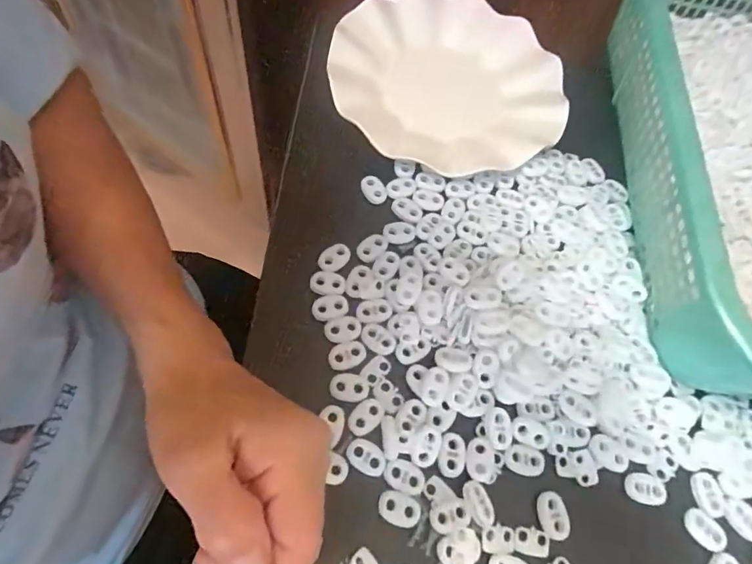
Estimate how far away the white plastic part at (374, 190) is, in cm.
34.2
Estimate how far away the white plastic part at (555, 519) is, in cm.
26.0
